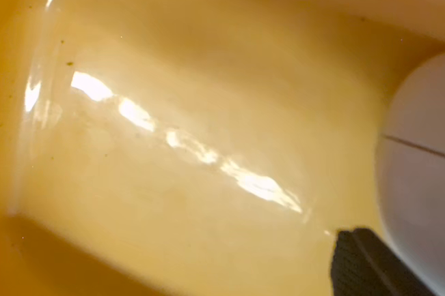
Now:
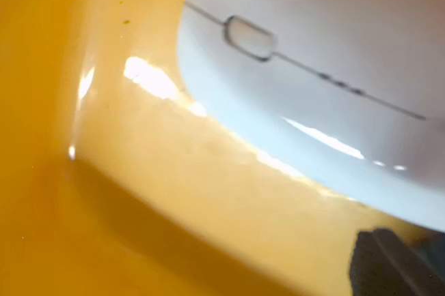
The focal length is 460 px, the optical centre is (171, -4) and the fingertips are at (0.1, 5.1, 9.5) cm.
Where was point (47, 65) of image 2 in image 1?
out of view
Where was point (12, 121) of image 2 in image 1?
out of view
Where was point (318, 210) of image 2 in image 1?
[289, 252]
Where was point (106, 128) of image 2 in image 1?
[52, 183]
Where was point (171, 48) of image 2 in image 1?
[124, 91]
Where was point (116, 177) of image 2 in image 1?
[65, 235]
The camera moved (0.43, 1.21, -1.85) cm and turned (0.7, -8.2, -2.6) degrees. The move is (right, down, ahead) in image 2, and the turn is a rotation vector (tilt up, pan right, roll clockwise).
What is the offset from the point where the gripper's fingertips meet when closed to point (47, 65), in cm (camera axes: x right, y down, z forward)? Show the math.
Match in image 1: out of view, so can't triangulate
Depth ≈ 17.2 cm
Right of the camera ≈ -4.6 cm
Down from the camera ≈ 2.4 cm
Offset = (right, down, depth) - fingertips = (-4.6, 2.4, 17.2) - (0.1, 5.1, 9.5) = (-4.7, -2.7, 7.7) cm
Between the fingers? no
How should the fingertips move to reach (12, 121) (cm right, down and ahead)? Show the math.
Match in image 1: out of view, so can't triangulate
Depth ≈ 16.3 cm
Right of the camera ≈ -5.6 cm
Down from the camera ≈ 4.2 cm
Offset = (right, down, depth) - fingertips = (-5.6, 4.2, 16.3) - (0.1, 5.1, 9.5) = (-5.7, -0.9, 6.8) cm
Between the fingers? no
